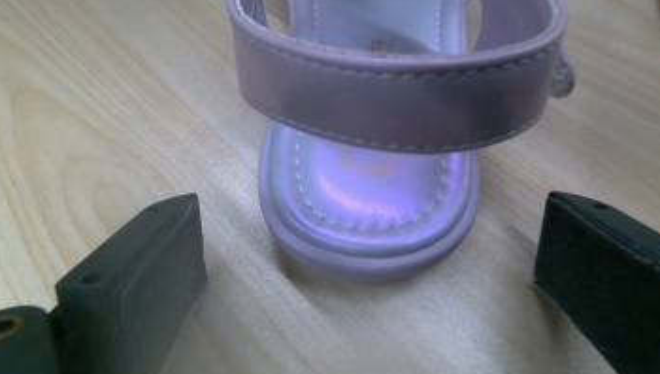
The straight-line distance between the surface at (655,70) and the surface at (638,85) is 0.010 metres.
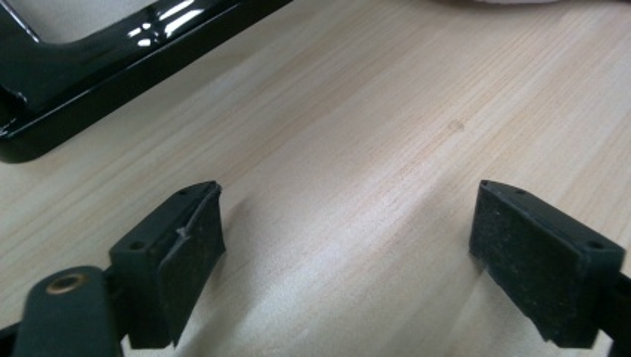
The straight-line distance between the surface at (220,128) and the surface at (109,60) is 0.050 metres.
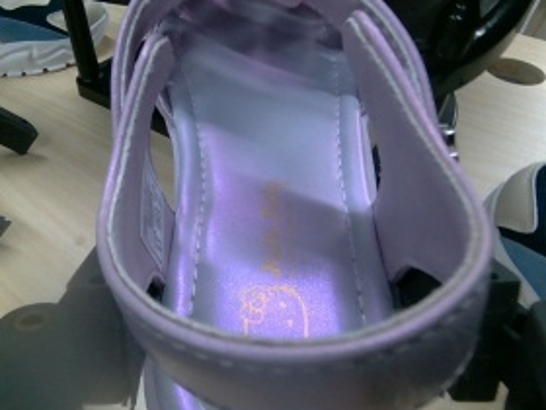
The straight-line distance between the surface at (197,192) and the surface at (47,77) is 0.322 metres.
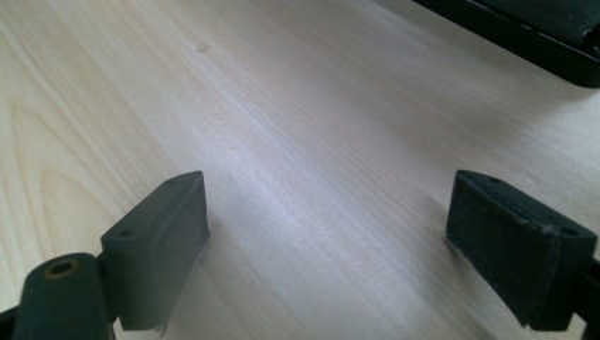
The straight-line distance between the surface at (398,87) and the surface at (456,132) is 0.031 metres.
